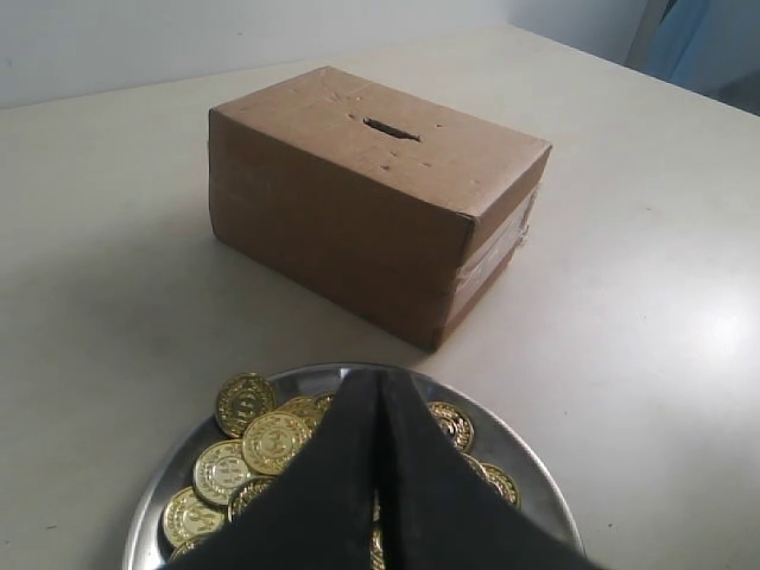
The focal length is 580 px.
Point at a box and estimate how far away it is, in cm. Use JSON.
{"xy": [358, 226], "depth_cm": 35.6}
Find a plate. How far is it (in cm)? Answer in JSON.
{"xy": [536, 474], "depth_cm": 30.2}
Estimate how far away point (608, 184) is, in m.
0.60
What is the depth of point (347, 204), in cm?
35.3
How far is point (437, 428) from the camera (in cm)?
9.1
